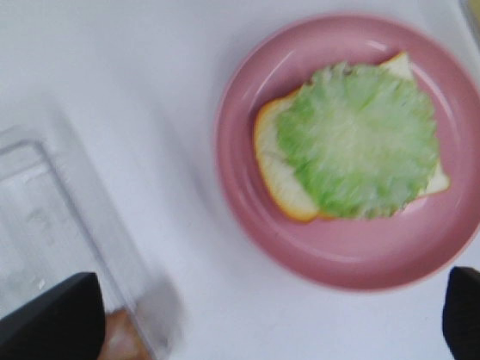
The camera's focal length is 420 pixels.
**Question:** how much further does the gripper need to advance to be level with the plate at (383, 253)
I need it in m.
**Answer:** approximately 0.183 m

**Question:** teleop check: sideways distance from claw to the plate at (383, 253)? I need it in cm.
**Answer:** right: 8.7 cm

